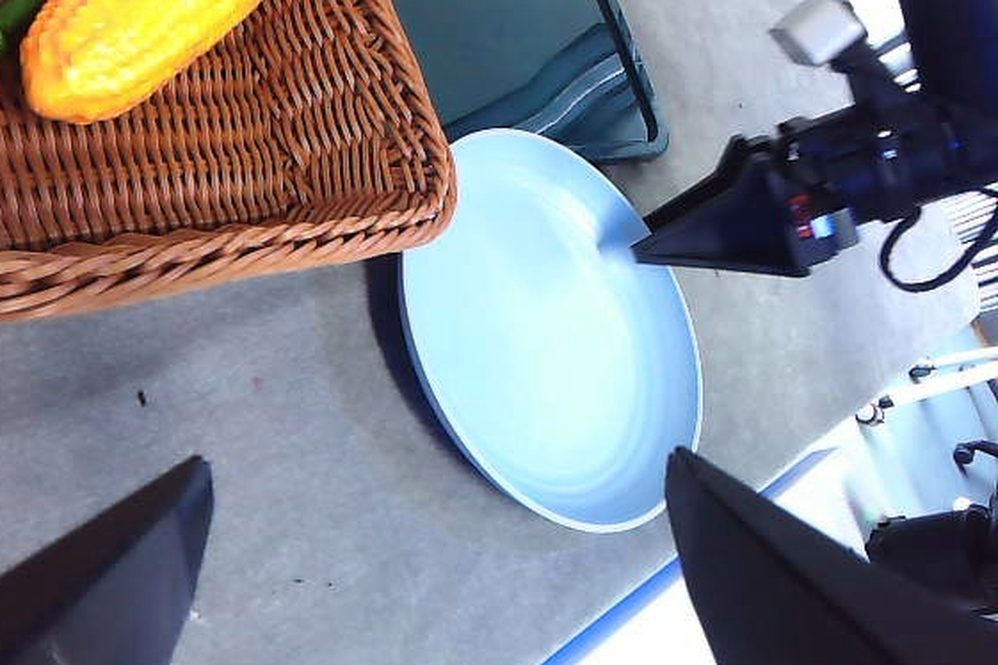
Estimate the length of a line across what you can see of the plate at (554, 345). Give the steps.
Physical size: about 19.7 cm
Edge pixels: (454, 144), (643, 521)
Apparent size = sqrt((643 - 454)^2 + (521 - 144)^2) = 422 px
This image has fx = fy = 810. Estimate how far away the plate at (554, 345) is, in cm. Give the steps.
Depth = focal length * physical size / apparent size = 810 * 19.7 / 422 = 37.8 cm
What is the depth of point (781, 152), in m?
0.39
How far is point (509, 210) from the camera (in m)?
0.42
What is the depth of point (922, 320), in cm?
73.0
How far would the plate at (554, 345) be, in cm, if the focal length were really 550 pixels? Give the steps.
Depth = focal length * physical size / apparent size = 550 * 19.7 / 422 = 25.7 cm
